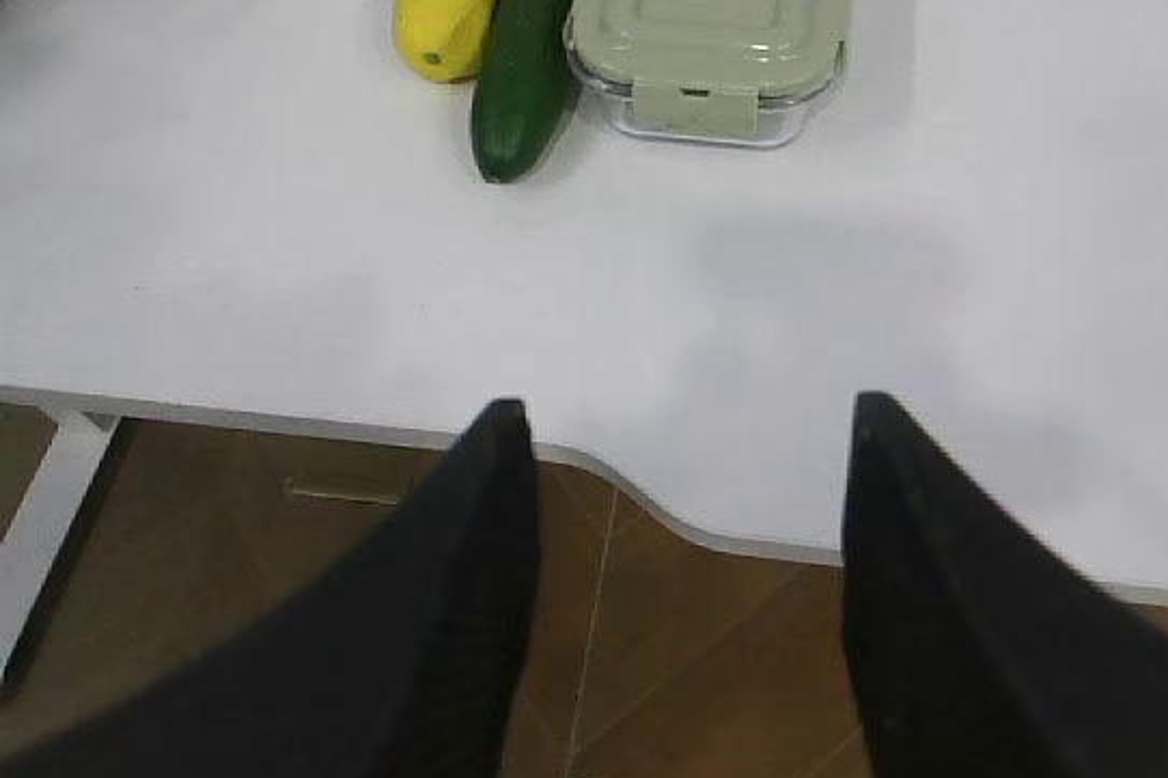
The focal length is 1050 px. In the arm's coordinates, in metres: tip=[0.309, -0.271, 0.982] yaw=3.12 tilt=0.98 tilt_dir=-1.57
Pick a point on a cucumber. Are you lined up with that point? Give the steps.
Cucumber: at (524, 91)
Spot straight below the gripper: (692, 738)
Gap right in the picture ≈ -0.062 m
Gap up in the picture ≈ 0.231 m
Picture right, in the arm's axes = (cos(yaw), sin(yaw)) = (cos(3.12), sin(3.12)) = (-1.000, 0.022)
Picture up, in the arm's axes = (-sin(yaw), cos(yaw)) = (-0.022, -1.000)
Move = gap right * picture right + gap up * picture up = -0.062 * (-1.000, 0.022) + 0.231 * (-0.022, -1.000) = (0.057, -0.232) m
New position = tip + move = (0.309, -0.271) + (0.057, -0.232) = (0.366, -0.503) m
Length of the move = sqrt(0.057^2 + (-0.232)^2) = 0.239 m
Lined up (within 0.02 m)? 0.239 >= 0.02, so no
